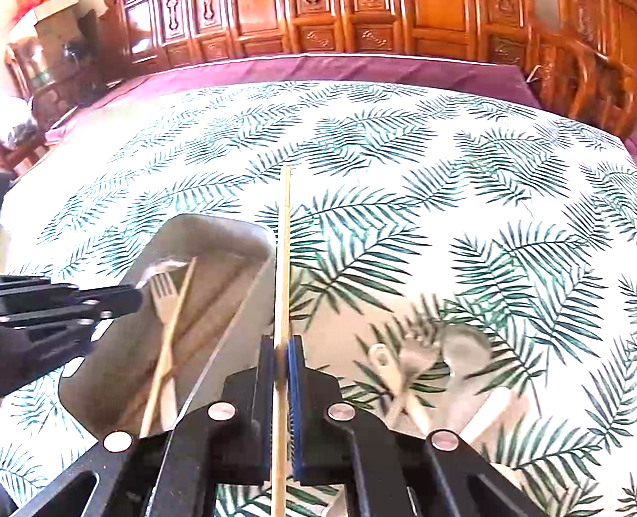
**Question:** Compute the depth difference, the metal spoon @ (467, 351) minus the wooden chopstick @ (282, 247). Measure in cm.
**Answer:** 8.6 cm

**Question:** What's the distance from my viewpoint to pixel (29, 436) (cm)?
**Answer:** 20.1 cm

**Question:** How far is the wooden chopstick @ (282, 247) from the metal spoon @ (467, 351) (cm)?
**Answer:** 17.6 cm

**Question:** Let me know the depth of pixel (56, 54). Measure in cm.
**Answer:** 113.7 cm

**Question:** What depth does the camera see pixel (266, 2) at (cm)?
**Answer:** 102.5 cm

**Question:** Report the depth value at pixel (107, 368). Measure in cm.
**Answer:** 23.4 cm

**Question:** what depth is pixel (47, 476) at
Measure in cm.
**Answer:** 17.6 cm

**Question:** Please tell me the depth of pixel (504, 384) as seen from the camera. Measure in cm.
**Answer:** 21.3 cm

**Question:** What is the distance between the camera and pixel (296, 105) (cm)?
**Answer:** 53.2 cm

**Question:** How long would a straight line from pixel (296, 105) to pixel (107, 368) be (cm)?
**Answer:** 49.1 cm

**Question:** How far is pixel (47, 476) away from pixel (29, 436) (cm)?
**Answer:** 5.5 cm

